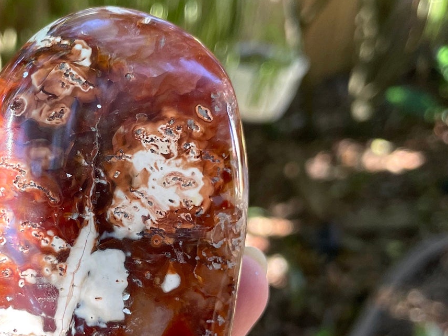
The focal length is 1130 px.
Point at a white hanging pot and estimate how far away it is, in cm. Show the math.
Pixel: (265, 83)
Edge pixels: (243, 120), (296, 53)
Size in the image = sqrt((296 - 243)^2 + (120 - 53)^2) = 85 px
Real size: about 13.0 cm
Depth = focal length * real size / size in the image = 1130 * 13.0 / 85 = 172.8 cm
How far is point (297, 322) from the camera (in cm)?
191.3
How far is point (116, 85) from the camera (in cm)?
99.1
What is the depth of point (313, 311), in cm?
193.6
